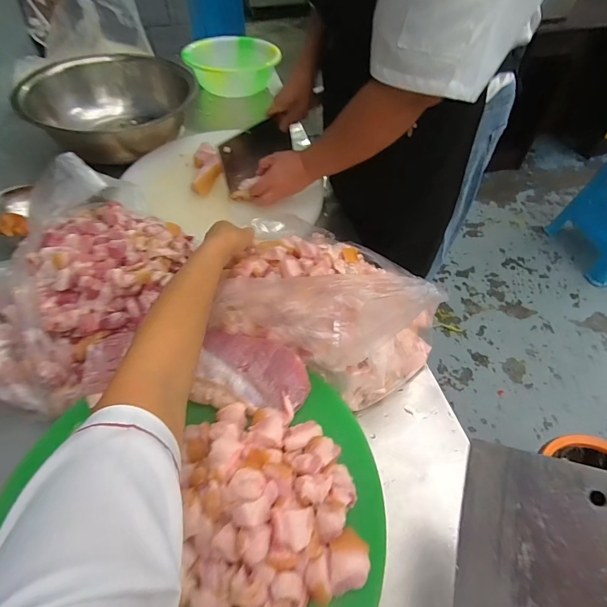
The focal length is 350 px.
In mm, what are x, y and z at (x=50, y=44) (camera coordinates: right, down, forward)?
(-795, -814, 1103)

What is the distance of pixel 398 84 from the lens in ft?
1.495

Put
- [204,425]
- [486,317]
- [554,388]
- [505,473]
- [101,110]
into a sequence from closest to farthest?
[505,473]
[204,425]
[101,110]
[554,388]
[486,317]

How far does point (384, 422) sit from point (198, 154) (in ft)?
2.250

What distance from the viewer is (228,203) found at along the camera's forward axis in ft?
2.465

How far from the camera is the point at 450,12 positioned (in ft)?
1.287

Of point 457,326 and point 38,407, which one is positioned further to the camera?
point 457,326

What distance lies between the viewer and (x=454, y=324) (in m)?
1.326

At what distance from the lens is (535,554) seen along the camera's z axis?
0.250 m

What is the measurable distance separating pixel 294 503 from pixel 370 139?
0.507m

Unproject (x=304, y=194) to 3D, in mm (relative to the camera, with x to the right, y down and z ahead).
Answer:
(2, -236, 762)

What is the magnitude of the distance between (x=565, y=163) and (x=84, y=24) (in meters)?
2.372

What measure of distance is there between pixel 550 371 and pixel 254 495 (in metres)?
1.248

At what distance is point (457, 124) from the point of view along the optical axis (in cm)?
58.3

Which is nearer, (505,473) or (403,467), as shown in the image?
(505,473)

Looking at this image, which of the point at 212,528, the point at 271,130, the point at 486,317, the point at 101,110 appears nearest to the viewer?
the point at 212,528

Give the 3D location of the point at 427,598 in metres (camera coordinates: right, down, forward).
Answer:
(0.127, 0.302, 0.360)

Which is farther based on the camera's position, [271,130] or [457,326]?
[457,326]

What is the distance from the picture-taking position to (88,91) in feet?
2.996

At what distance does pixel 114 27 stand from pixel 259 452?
1.222 m

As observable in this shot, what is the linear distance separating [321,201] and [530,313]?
41.48 inches

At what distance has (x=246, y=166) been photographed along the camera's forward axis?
67.8 centimetres

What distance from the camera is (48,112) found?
2.740 ft
